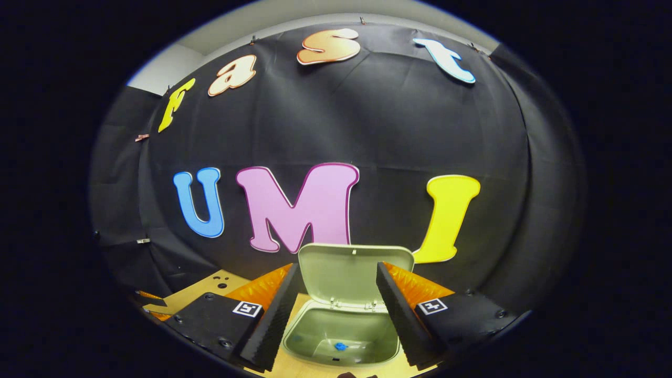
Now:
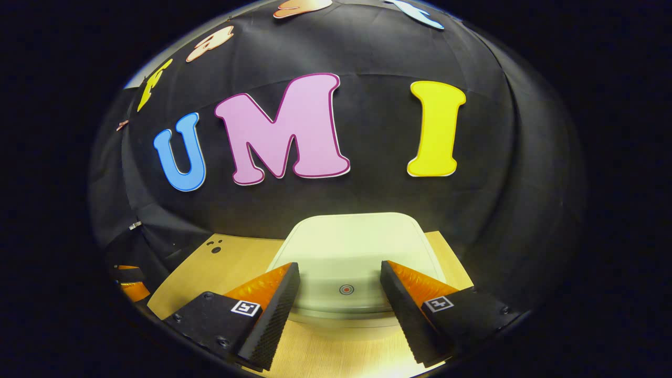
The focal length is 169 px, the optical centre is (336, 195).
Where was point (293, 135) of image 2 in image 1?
[309, 223]
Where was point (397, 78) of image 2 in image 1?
[415, 173]
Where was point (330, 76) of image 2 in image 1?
[350, 168]
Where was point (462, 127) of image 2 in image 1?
[470, 218]
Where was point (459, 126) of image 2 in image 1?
[467, 216]
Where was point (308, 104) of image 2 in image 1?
[326, 196]
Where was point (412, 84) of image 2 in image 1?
[429, 182]
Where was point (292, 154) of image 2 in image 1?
[307, 238]
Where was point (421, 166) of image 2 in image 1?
[423, 255]
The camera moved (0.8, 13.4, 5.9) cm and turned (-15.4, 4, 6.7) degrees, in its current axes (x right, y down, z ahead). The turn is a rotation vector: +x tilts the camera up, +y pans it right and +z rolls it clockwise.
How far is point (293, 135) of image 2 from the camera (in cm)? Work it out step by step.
In image 1: (309, 223)
Lens distortion: too large to triangulate
Depth ~ 36.9 cm
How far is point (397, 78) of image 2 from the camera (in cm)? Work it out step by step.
In image 1: (415, 173)
Lens distortion: too large to triangulate
Depth ~ 27.6 cm
